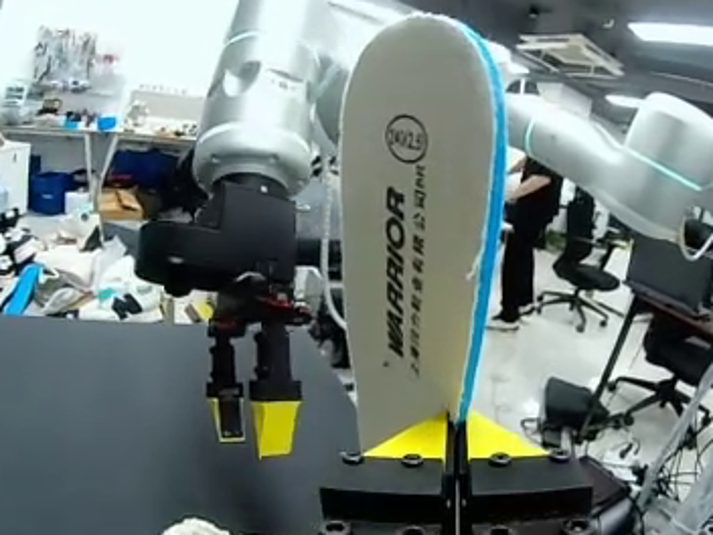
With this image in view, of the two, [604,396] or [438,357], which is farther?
[604,396]

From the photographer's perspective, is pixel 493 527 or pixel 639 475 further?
pixel 639 475

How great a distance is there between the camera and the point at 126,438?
40.3 centimetres

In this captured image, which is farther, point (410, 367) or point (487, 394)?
point (487, 394)

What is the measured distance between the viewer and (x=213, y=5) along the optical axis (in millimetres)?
3737

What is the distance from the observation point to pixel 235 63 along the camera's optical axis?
0.315m

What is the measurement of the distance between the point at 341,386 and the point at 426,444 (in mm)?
514

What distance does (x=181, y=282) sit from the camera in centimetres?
26.4

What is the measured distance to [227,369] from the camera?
0.329 meters

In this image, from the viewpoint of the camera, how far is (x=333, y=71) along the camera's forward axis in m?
0.374

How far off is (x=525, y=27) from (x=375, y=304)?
5906mm

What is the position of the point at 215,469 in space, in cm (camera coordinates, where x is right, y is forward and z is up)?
(-15.8, 39.9, -20.6)

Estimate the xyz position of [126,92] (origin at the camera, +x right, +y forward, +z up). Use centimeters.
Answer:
(-247.9, 370.4, 171.9)

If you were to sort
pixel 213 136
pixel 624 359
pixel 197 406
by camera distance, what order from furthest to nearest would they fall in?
pixel 624 359 > pixel 197 406 > pixel 213 136

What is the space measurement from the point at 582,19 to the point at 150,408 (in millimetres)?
5628

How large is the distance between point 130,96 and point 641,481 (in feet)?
15.866

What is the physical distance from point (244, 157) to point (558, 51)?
17.446 feet

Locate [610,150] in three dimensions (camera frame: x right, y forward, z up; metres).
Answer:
(0.314, 0.457, 0.151)

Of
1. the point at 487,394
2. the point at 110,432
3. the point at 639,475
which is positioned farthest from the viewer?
the point at 487,394

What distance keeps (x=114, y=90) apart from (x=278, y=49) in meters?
4.475

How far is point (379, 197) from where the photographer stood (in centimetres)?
10.9

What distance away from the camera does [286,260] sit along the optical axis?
300mm

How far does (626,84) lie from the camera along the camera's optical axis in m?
4.411
